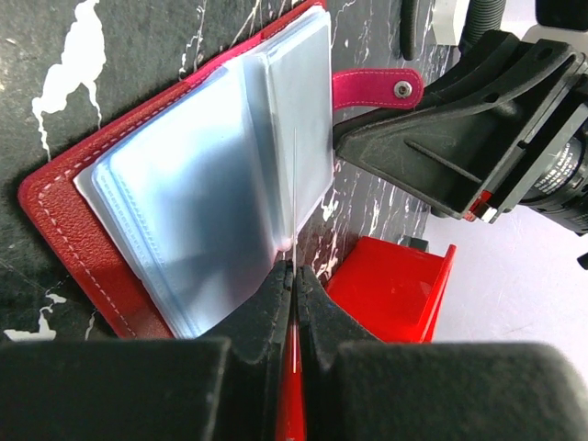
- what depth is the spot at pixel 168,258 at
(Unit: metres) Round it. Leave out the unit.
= 0.13
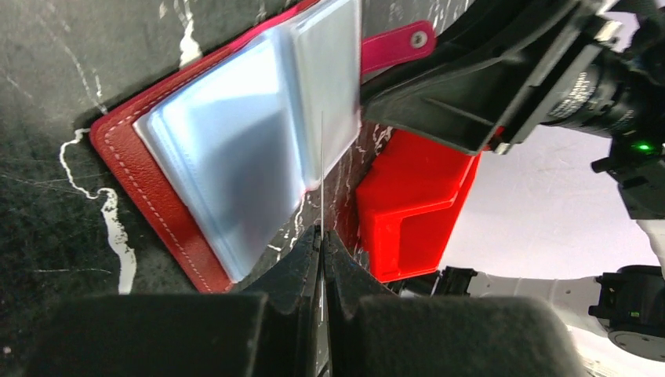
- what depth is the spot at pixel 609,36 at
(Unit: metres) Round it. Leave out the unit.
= 0.17
